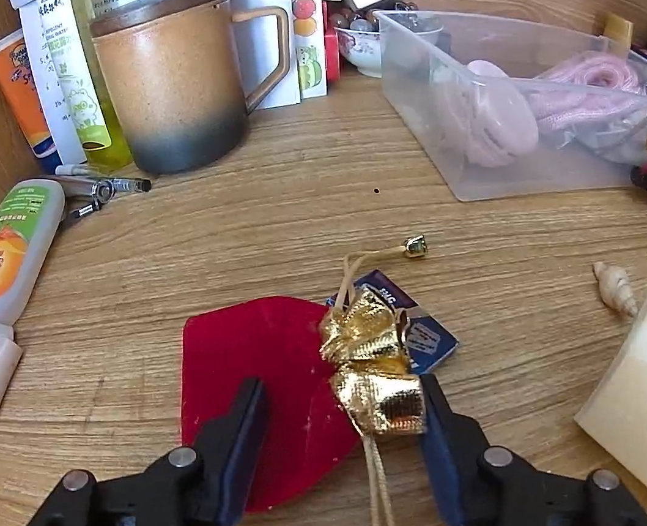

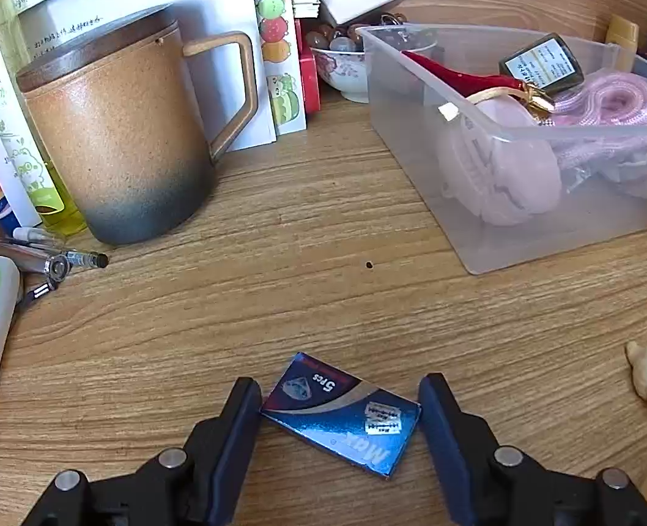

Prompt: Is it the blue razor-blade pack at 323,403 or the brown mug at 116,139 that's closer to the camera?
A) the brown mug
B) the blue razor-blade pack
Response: B) the blue razor-blade pack

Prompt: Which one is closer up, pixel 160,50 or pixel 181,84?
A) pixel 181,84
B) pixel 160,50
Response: B) pixel 160,50

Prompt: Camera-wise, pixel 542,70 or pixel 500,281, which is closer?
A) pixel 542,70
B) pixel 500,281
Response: B) pixel 500,281

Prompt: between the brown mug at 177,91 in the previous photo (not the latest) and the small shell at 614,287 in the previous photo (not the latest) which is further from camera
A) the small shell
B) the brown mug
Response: B) the brown mug

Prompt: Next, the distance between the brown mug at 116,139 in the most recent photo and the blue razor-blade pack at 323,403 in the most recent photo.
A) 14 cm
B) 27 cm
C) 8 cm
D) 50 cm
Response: A) 14 cm

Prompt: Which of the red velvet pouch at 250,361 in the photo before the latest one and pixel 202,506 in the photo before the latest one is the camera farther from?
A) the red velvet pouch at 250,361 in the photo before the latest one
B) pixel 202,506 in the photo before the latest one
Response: A) the red velvet pouch at 250,361 in the photo before the latest one

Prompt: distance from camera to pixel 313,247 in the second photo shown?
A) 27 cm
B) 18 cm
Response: B) 18 cm

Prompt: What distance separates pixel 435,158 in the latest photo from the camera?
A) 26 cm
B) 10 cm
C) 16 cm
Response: C) 16 cm

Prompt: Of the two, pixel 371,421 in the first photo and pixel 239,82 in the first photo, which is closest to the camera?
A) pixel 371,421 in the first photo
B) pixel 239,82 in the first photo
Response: A) pixel 371,421 in the first photo

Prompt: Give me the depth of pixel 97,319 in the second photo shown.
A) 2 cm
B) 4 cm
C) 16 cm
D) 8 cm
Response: C) 16 cm

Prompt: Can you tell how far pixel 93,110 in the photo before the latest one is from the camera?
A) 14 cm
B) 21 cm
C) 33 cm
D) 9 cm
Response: B) 21 cm

